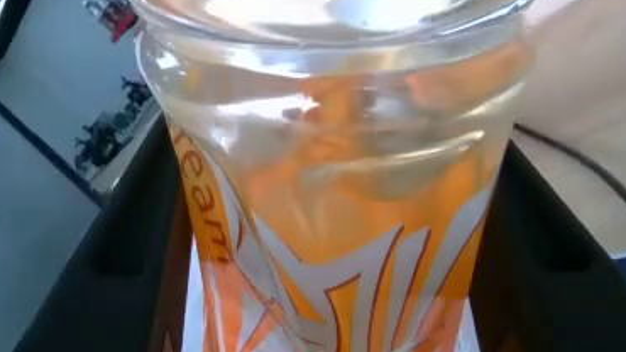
estimated depth of the spot at pixel (356,183) (centimetres): 8.1
camera range to the spot at pixel (274,276) (centimetres): 9.2
range the spot at pixel (274,276) to the spot at pixel (212,239) (centimetres): 1.3
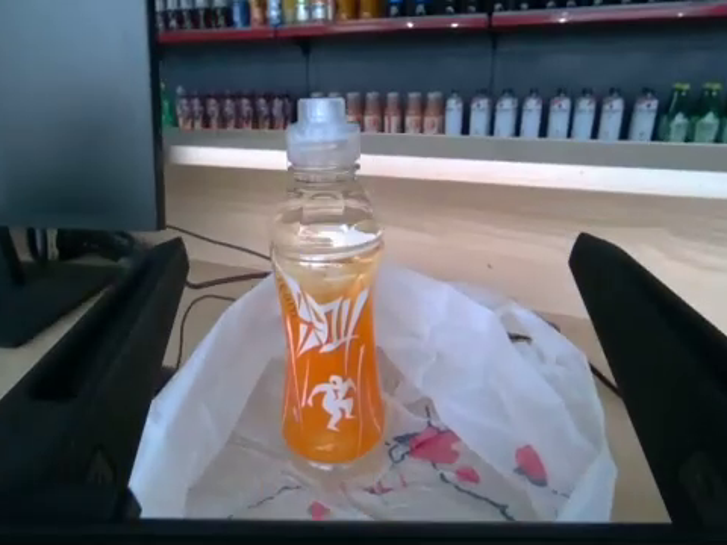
estimated depth of the bottle located at (327,359) (centimetres): 29.4
camera range to the spot at pixel (721,267) (centimetres): 46.6
range the bottle located at (327,359) to the spot at pixel (46,68) (centimetres): 42.0
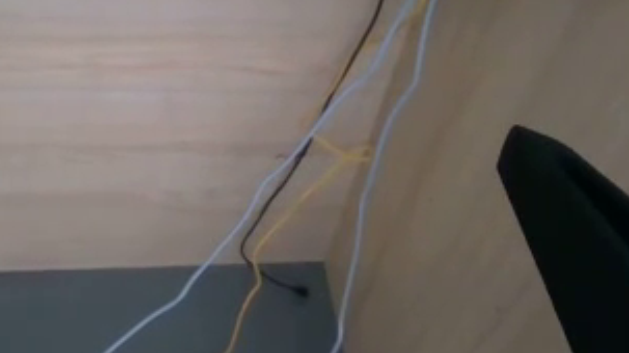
estimated depth of the spot at pixel (181,200) (centimetres): 111.2
camera range to the spot at pixel (194,289) (centimetres): 121.5
range the spot at pixel (291,111) to the spot at pixel (142,252) (centimetres): 39.5
